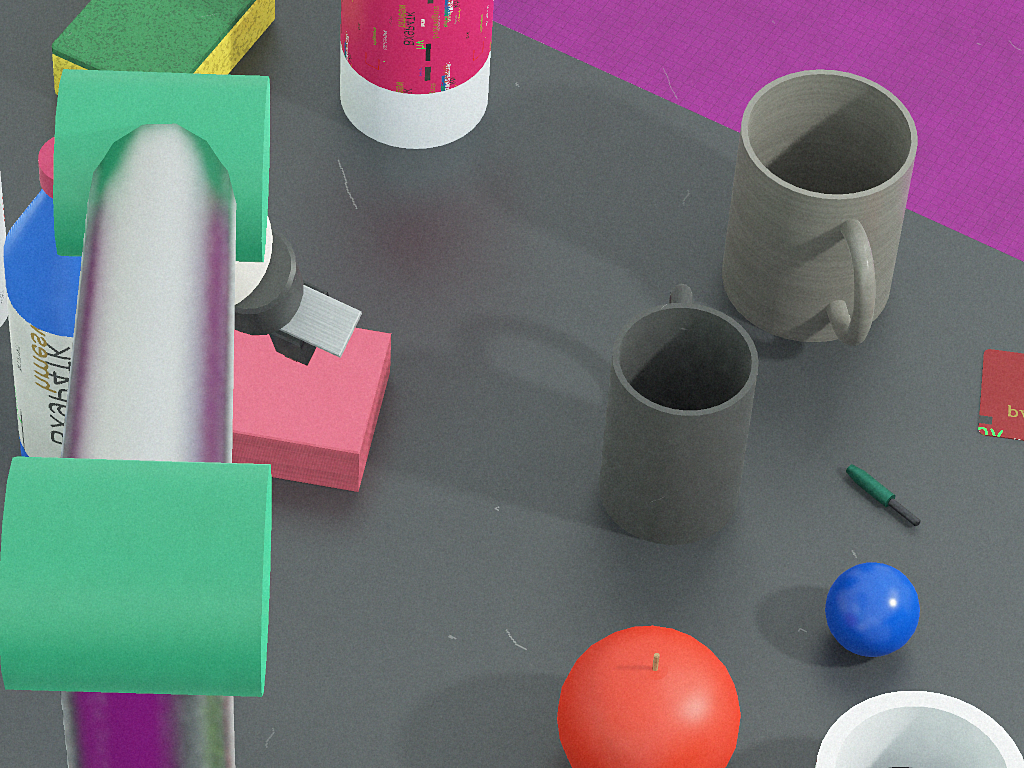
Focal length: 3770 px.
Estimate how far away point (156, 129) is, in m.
1.293
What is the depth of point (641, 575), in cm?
174.4
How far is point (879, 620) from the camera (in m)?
1.690
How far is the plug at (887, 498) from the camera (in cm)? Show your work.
True span: about 4.4 cm
Edges: (848, 467), (918, 523)
Span in the image = sqrt((918 - 848)^2 + (523 - 467)^2) = 90 px
Distance from the camera = focal length * true span / span in the image = 3770 * 4.4 / 90 = 184.3 cm
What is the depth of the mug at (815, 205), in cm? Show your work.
True span: about 13.3 cm
Edges: (790, 339), (841, 71)
Span in the image = sqrt((841 - 790)^2 + (339 - 71)^2) = 273 px
Distance from the camera = focal length * true span / span in the image = 3770 * 13.3 / 273 = 183.7 cm
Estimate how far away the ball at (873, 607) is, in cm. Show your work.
True span: about 4.2 cm
Edges: (839, 642), (905, 576)
Span in the image = sqrt((905 - 839)^2 + (642 - 576)^2) = 93 px
Distance from the camera = focal length * true span / span in the image = 3770 * 4.2 / 93 = 170.3 cm
